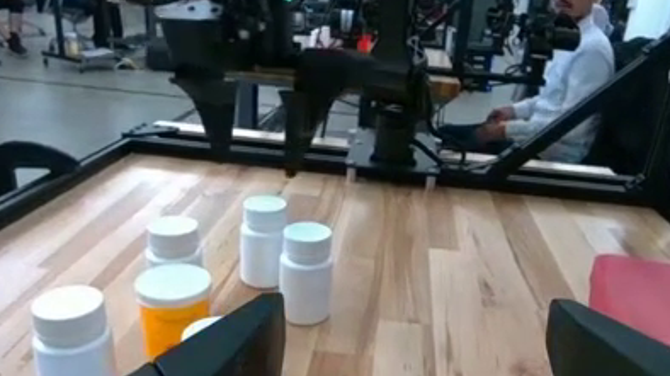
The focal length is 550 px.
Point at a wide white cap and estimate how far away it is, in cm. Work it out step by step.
Position in the image: (172, 284)
Edge pixels: (135, 285), (210, 285)
Size in the image = 210 - 135 = 75 px
Physical size ~ 4.4 cm
Distance = focal length * physical size / size in the image = 550 * 4.4 / 75 = 32.3 cm
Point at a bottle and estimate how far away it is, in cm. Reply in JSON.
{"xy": [73, 337], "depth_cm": 29.1}
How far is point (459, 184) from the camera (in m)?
0.757
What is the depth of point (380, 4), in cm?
64.9
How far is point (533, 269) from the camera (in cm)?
54.8
